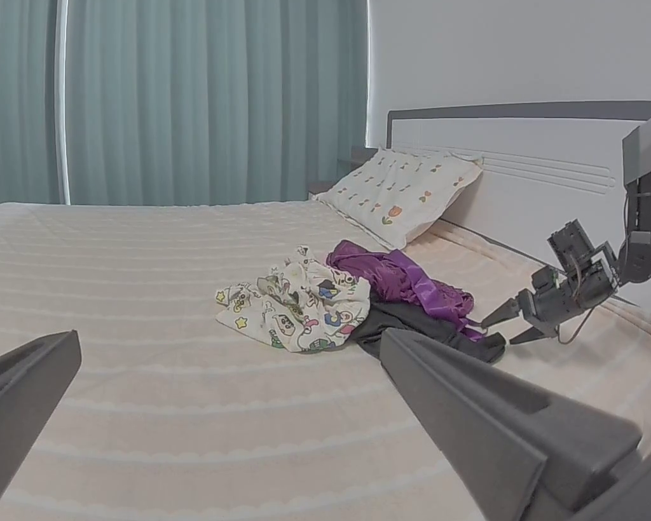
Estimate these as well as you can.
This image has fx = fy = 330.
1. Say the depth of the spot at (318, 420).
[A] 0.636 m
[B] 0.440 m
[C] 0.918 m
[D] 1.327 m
[B] 0.440 m
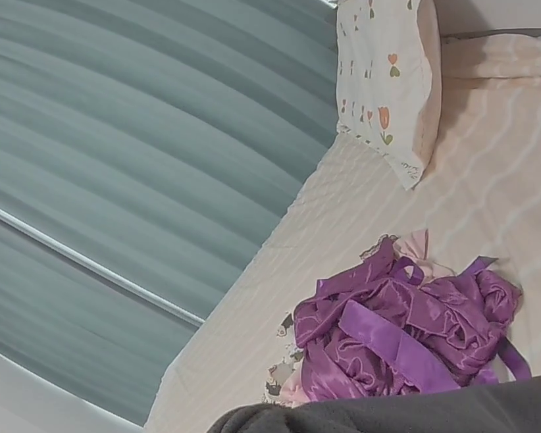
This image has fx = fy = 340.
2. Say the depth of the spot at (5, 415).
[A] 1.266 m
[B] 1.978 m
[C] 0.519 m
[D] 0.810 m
[B] 1.978 m
